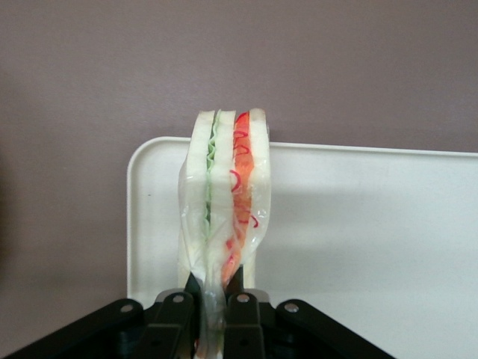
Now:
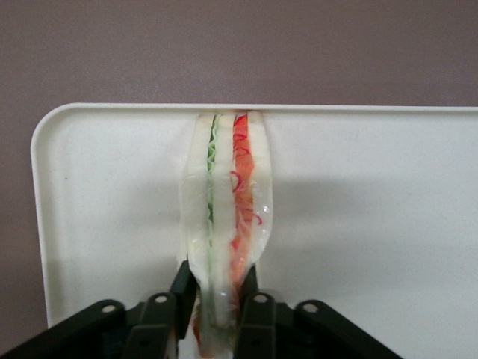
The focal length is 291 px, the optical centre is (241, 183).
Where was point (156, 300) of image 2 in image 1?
on the gripper
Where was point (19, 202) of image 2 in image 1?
[110, 212]
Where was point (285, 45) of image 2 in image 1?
[333, 96]
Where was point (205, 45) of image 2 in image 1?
[269, 94]
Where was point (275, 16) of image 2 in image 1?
[326, 73]
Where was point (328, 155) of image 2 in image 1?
[362, 186]
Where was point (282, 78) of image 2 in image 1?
[329, 122]
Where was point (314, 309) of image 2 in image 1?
on the gripper
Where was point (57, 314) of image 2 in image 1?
hidden
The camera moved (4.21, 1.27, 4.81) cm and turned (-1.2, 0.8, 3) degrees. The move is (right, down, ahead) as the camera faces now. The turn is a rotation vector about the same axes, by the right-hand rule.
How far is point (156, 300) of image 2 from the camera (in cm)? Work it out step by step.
Same point in image 1: it moves with the camera, so can't triangulate
Depth by eye ≈ 11.7 cm
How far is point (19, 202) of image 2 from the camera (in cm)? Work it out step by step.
Same point in image 1: (110, 212)
Lens distortion: small
Without the rotation = (110, 212) rotated by (1.2, -0.8, -3) degrees = (107, 213)
Shift in x = 107 − 19 = 88 px
Pixels from centre = 107 − 241 = -134 px
Depth = (focal length × move right − pixels from centre × move ahead) / shift = (291 × 4.21 − (-134) × 4.81) / 88 = (1225.11 − (-644.54)) / 88 = 1869.65 / 88 = 21.2 cm
